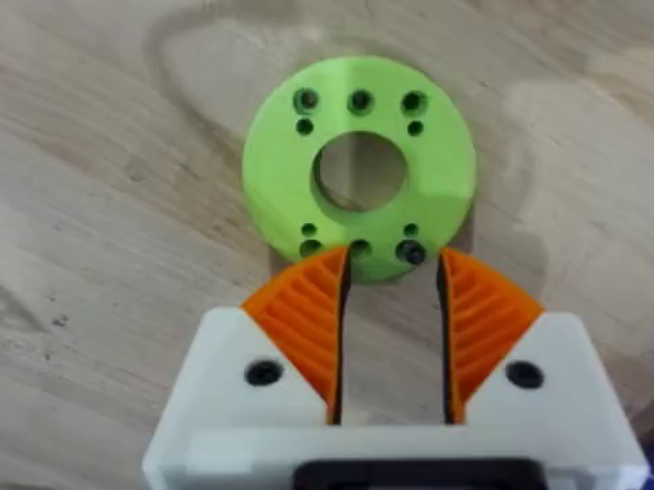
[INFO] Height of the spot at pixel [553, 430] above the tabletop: 13.8cm
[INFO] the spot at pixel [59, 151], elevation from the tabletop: 0.0cm
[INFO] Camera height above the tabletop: 19.6cm
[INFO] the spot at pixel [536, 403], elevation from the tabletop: 13.3cm
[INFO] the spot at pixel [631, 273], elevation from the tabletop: 0.0cm
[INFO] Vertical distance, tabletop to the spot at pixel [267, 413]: 13.2cm
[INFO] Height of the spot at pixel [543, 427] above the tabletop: 13.8cm
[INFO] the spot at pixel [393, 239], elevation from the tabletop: 1.9cm
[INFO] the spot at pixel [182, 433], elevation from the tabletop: 13.5cm
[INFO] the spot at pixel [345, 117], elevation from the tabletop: 1.9cm
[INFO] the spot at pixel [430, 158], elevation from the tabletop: 1.9cm
